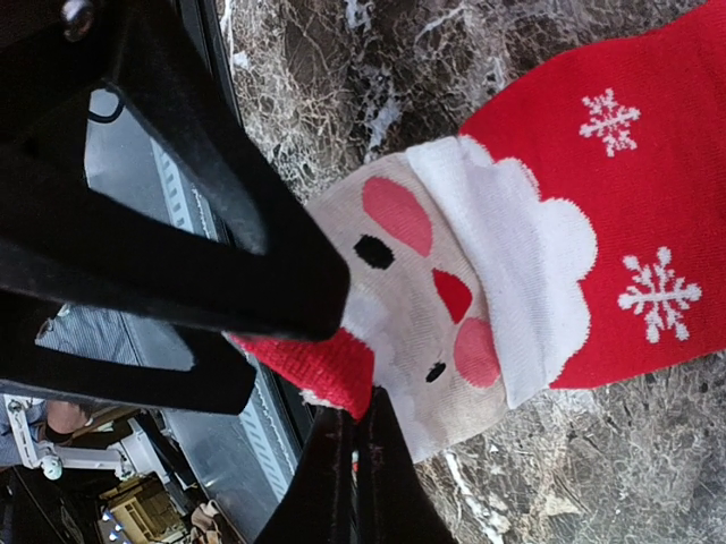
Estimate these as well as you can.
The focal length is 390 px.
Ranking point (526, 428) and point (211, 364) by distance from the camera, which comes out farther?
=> point (526, 428)
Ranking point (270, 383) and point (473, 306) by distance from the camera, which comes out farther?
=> point (270, 383)
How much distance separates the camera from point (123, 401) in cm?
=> around 7.6 cm
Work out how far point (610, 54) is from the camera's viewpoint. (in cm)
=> around 6.3 cm
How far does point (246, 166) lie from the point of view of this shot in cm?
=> around 5.6 cm
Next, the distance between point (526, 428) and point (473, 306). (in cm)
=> around 6.3 cm
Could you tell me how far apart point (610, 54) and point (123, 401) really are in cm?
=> around 13.5 cm
